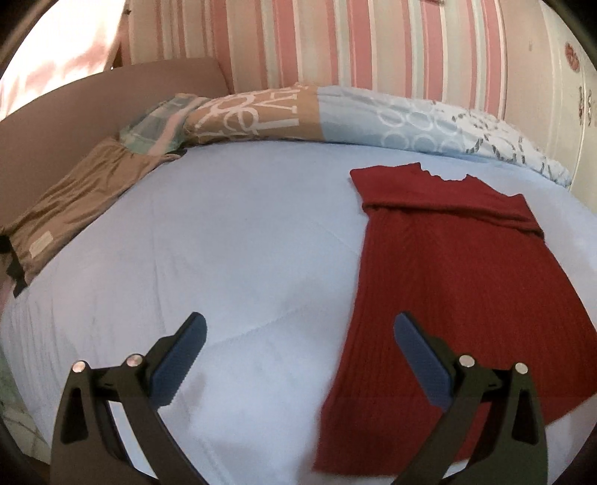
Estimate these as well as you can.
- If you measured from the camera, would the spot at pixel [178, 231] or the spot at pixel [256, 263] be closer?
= spot at pixel [256, 263]
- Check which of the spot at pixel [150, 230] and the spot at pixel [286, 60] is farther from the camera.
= spot at pixel [286, 60]
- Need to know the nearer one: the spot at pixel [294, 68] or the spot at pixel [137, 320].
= spot at pixel [137, 320]
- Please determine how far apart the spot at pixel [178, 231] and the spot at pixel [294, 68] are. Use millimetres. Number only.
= 1589
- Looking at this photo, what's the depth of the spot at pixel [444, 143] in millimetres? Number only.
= 590
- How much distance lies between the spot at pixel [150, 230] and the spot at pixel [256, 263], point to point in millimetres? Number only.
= 242
